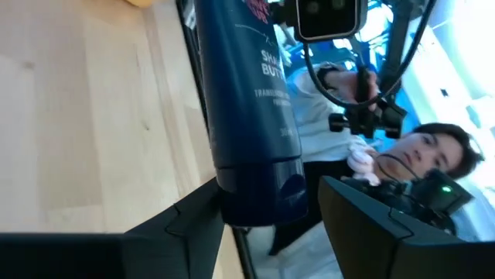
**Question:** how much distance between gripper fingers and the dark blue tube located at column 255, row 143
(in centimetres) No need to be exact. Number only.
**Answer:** 4

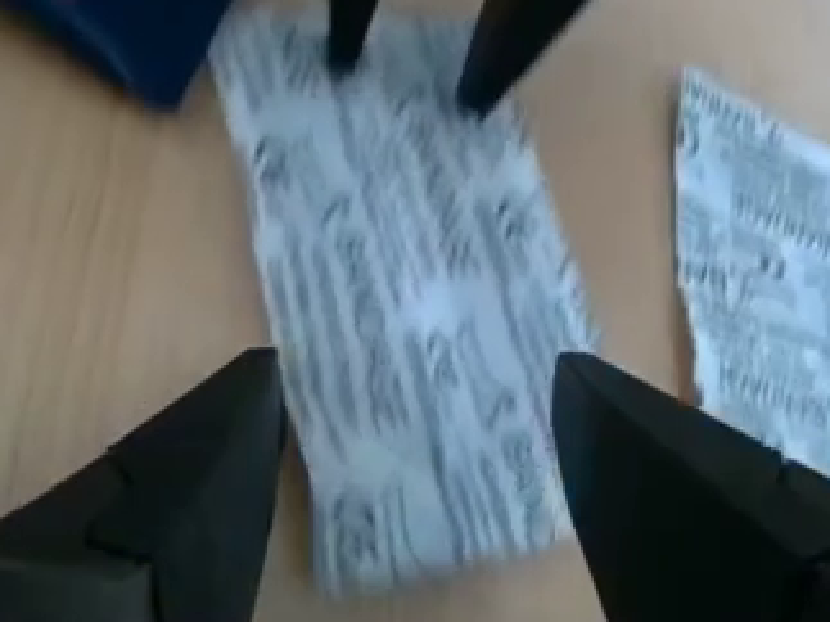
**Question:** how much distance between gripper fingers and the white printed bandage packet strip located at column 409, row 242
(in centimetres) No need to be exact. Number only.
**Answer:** 3

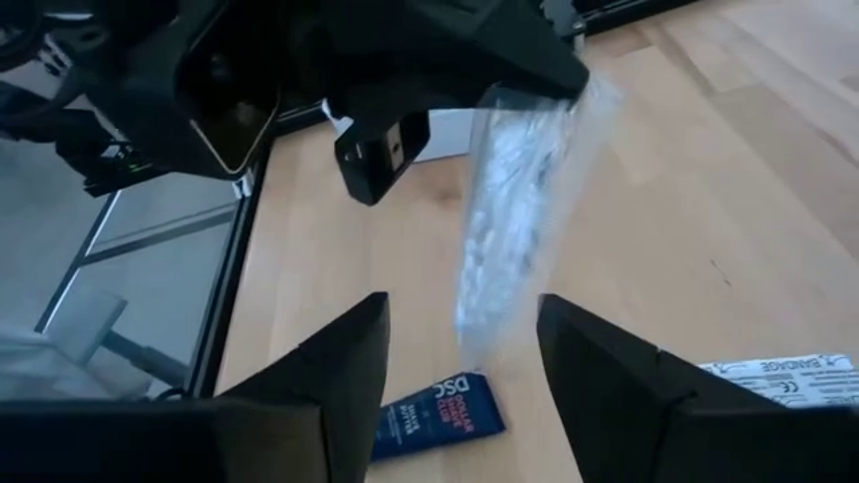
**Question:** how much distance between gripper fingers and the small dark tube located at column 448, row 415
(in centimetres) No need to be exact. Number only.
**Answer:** 19

